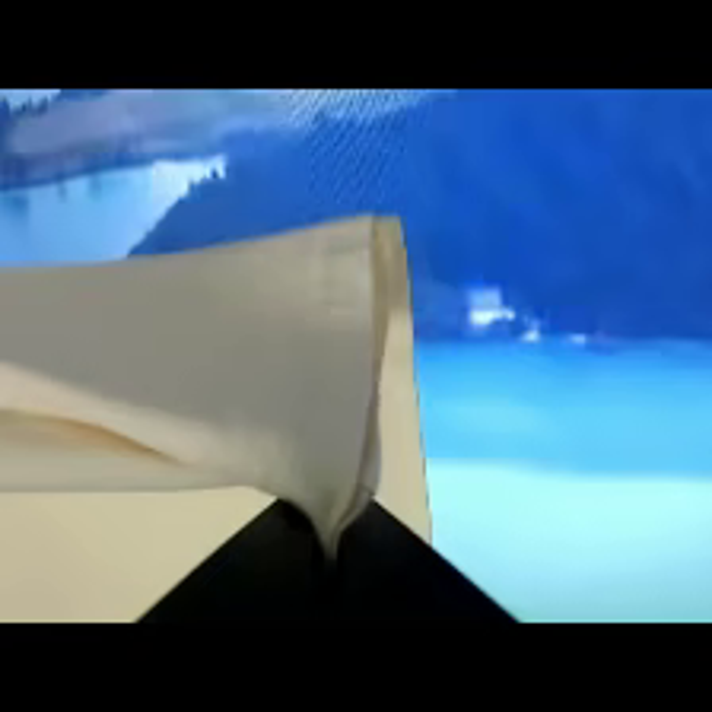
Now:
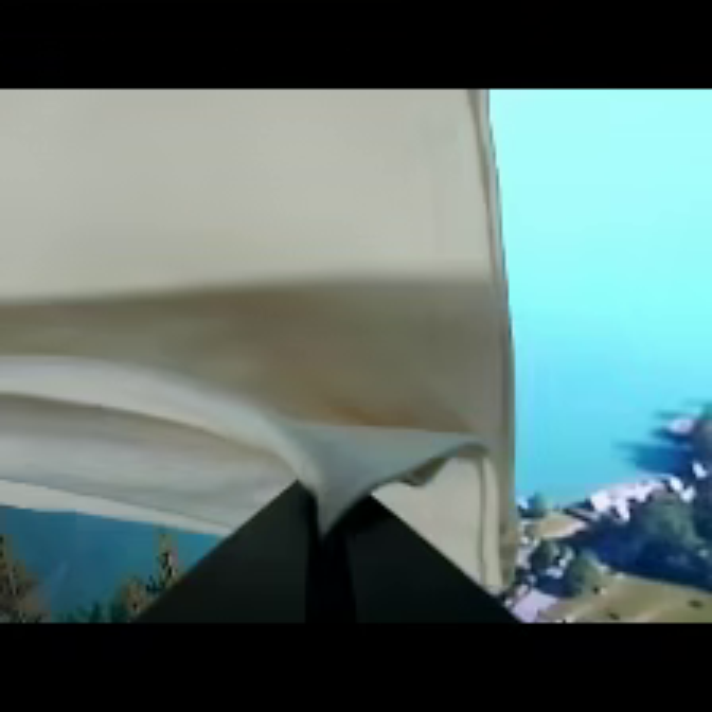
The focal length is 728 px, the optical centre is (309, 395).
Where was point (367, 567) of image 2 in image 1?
on the gripper
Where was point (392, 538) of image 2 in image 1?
on the gripper
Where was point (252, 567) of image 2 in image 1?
on the gripper
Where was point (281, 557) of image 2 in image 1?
on the gripper
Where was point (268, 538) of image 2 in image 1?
on the gripper
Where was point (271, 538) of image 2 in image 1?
on the gripper
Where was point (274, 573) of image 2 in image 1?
on the gripper
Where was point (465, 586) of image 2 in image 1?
on the gripper
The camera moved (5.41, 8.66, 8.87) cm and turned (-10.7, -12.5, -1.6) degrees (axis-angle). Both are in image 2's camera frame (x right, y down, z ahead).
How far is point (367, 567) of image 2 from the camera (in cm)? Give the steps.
In image 1: it moves with the camera, so can't triangulate
Depth by eye ≈ 14.1 cm
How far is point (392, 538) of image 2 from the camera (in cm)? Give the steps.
In image 1: it moves with the camera, so can't triangulate
Depth by eye ≈ 15.0 cm
